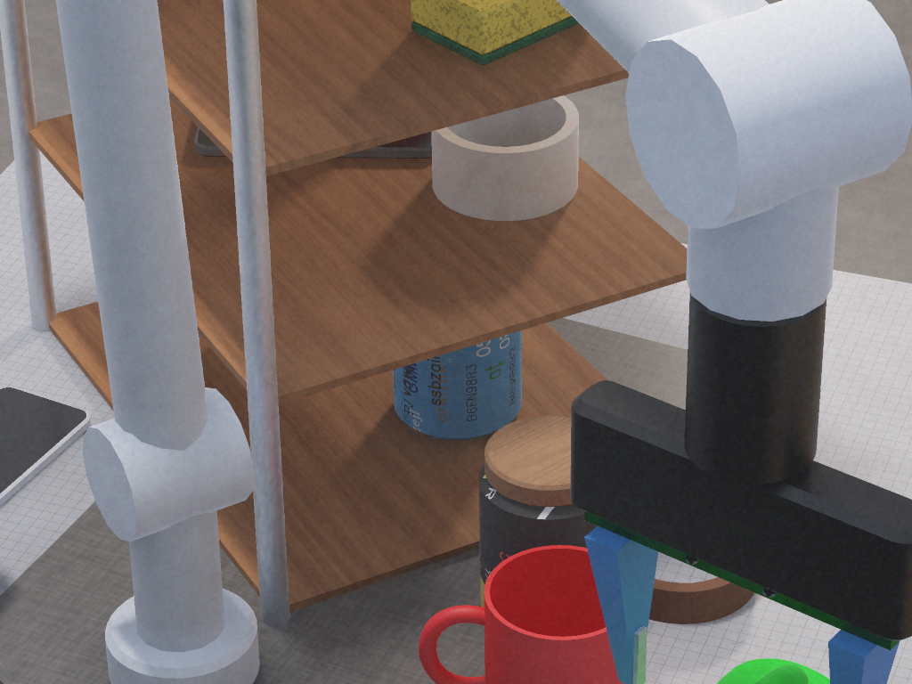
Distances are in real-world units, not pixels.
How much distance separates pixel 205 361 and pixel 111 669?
33.6 centimetres

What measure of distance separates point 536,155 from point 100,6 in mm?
404

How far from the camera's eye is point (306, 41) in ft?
5.57

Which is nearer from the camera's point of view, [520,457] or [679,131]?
[679,131]

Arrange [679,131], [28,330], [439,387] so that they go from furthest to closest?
[28,330] → [439,387] → [679,131]

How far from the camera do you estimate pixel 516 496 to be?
5.435ft

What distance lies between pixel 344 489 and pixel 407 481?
0.132 ft

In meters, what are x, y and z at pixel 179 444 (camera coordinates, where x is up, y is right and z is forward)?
(-0.055, -0.149, 1.583)

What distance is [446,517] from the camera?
5.931ft

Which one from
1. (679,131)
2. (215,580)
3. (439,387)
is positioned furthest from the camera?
(439,387)

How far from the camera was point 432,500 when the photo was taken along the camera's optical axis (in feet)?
5.98

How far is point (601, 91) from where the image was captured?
12.181 feet

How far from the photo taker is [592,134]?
3.62 m

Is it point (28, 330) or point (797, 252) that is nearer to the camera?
point (797, 252)

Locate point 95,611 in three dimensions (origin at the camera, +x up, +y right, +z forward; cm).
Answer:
(-16.0, -21.3, 174.3)

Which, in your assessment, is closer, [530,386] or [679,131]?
[679,131]

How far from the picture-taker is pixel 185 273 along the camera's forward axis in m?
1.55

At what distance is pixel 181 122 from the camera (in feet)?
6.31

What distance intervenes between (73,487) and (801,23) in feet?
3.16

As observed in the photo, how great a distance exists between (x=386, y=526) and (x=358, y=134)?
0.30 meters

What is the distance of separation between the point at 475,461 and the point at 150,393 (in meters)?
0.34

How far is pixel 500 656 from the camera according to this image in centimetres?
160.6

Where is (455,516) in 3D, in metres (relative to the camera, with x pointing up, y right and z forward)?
(-0.107, 0.000, 1.809)
